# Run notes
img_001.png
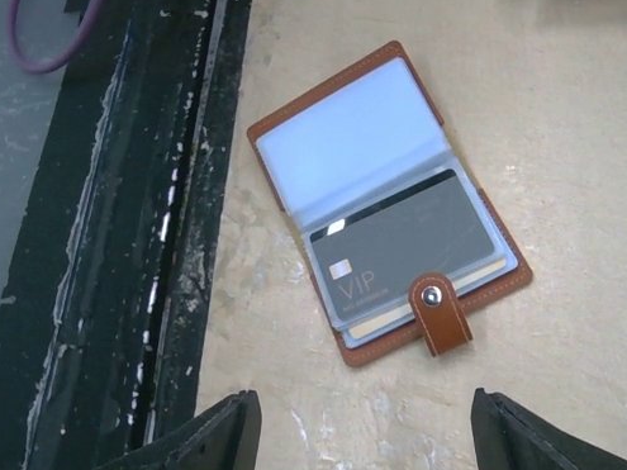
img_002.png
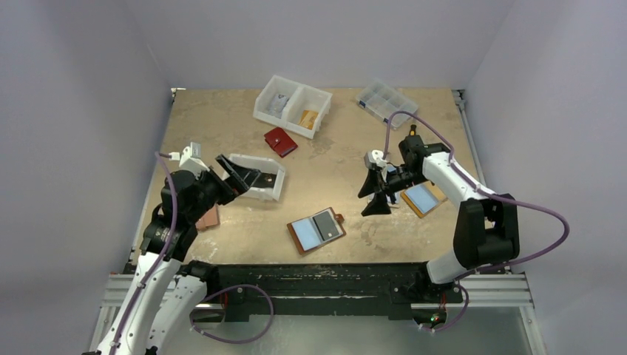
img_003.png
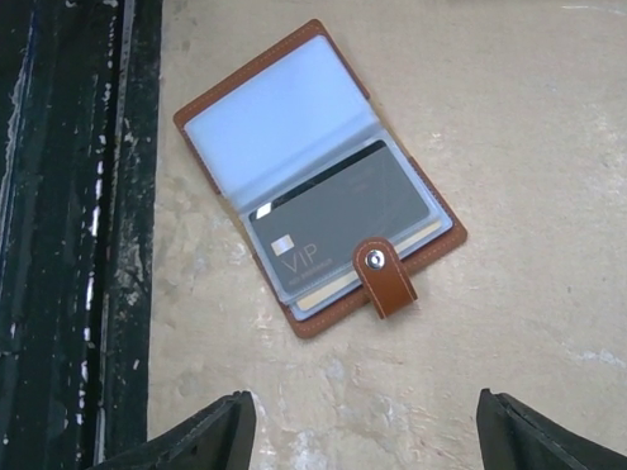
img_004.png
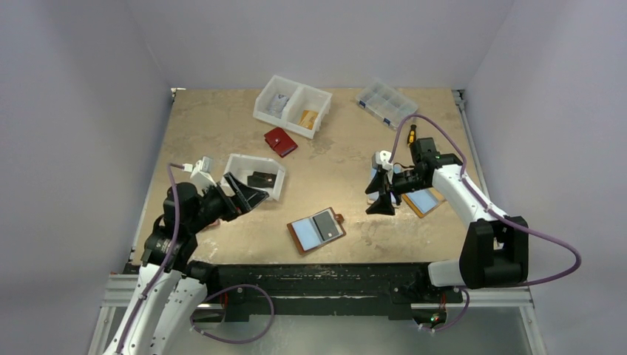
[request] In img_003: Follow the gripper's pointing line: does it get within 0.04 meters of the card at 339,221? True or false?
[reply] false
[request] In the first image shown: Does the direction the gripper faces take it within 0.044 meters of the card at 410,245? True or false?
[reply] false
